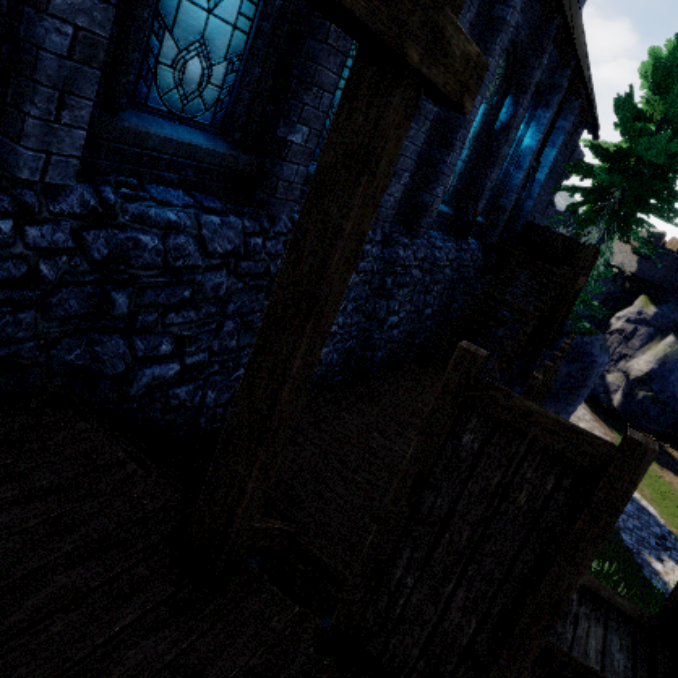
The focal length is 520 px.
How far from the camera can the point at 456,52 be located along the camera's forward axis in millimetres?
2641

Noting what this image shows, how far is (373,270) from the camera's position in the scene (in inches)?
379

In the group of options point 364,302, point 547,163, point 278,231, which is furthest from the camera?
point 547,163

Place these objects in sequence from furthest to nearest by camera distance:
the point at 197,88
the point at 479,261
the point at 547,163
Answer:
the point at 547,163 → the point at 479,261 → the point at 197,88

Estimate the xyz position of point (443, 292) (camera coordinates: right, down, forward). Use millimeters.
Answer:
(2774, -1248, 13376)

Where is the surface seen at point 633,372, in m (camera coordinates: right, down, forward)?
(19.16, 2.13, 32.01)

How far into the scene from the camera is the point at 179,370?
6.28m

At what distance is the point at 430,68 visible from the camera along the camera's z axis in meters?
2.52

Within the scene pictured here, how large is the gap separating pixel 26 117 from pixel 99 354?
2.25 meters

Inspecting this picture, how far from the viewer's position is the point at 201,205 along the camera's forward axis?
6.05 metres

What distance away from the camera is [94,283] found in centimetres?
514

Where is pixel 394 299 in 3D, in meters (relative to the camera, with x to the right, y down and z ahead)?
(1.20, -0.87, 10.83)

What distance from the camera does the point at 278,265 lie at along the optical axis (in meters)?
7.25

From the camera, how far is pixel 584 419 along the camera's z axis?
2726 cm

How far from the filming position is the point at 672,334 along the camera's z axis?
3166cm

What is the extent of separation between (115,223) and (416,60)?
370cm

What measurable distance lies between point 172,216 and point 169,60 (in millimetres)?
1518

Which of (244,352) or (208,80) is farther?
(244,352)

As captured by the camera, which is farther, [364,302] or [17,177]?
[364,302]

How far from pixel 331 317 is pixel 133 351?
3.23m

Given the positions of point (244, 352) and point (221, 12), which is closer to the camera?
point (221, 12)

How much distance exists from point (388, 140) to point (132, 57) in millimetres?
3240

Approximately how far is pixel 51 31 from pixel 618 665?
8.20 meters
